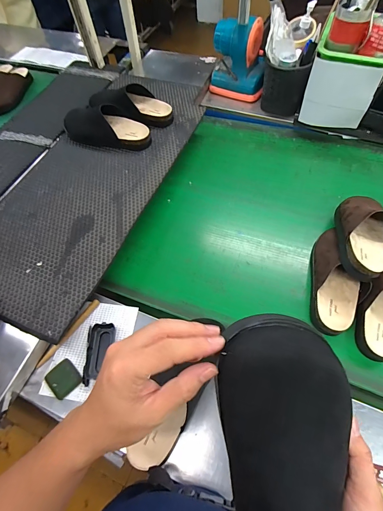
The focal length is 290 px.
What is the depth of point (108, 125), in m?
0.823
